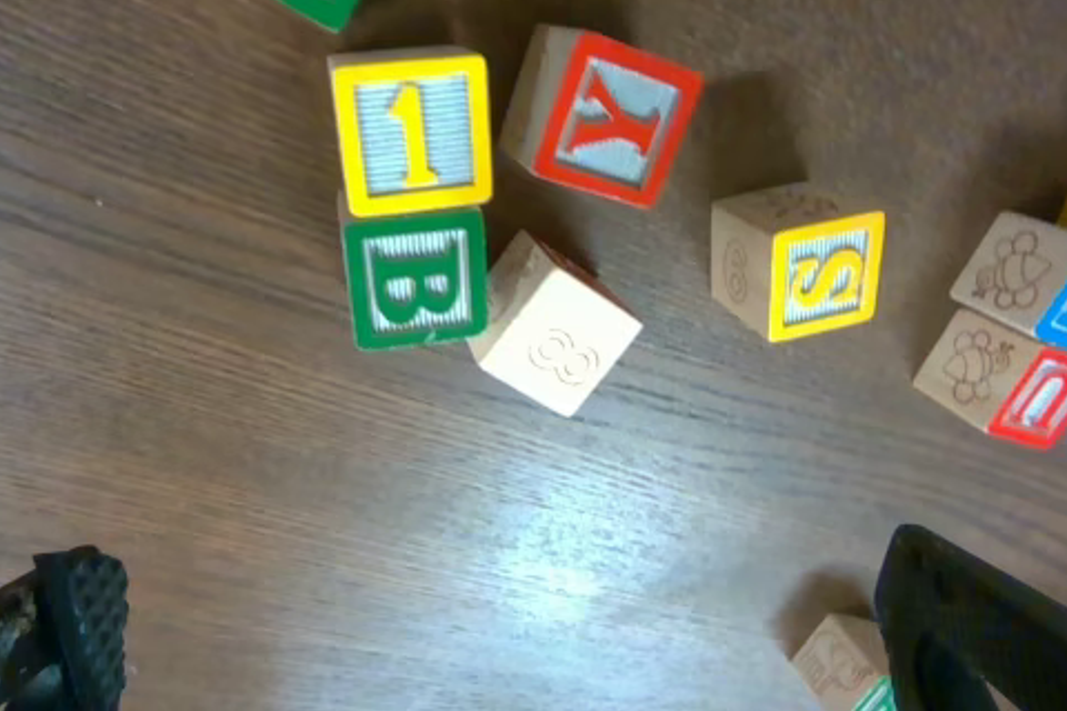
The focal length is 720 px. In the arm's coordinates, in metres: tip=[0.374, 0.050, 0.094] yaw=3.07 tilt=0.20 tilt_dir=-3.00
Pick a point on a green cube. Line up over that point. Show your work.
Green cube: pixel (416, 254)
Going straight down, the gripper lands at: (408, 345)
Gap right in the picture ≈ 0.002 m
Gap up in the picture ≈ 0.021 m
Picture right, in the arm's axes = (cos(yaw), sin(yaw)) = (cos(3.07), sin(3.07)) = (-0.997, 0.072)
Picture up, in the arm's axes = (-sin(yaw), cos(yaw)) = (-0.072, -0.997)
Move = gap right · picture right + gap up · picture up = 0.002 · (-0.997, 0.072) + 0.021 · (-0.072, -0.997) = (-0.004, -0.021) m
Goal = tip + move = (0.374, 0.050) + (-0.004, -0.021) = (0.370, 0.029) m
Length of the move = √((-0.004)² + (-0.021)²) = 0.021 m
Lined up before the move (within 0.02 m)? 0.021 ≥ 0.02, so no
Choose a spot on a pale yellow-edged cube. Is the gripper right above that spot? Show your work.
Pale yellow-edged cube: pixel (559, 336)
Going straight down, the gripper lands at: (408, 345)
Gap right in the picture ≈ 0.035 m
Gap up in the picture ≈ 0.000 m
Picture right, in the arm's axes = (cos(yaw), sin(yaw)) = (cos(3.07), sin(3.07)) = (-0.997, 0.072)
Picture up, in the arm's axes = (-sin(yaw), cos(yaw)) = (-0.072, -0.997)
Move = gap right · picture right + gap up · picture up = 0.035 · (-0.997, 0.072) + 0.000 · (-0.072, -0.997) = (-0.035, 0.003) m
Goal = tip + move = (0.374, 0.050) + (-0.035, 0.003) = (0.339, 0.053) m
Length of the move = √((-0.035)² + 0.003²) = 0.035 m
Lined up (within 0.02 m)? 0.035 ≥ 0.02, so no
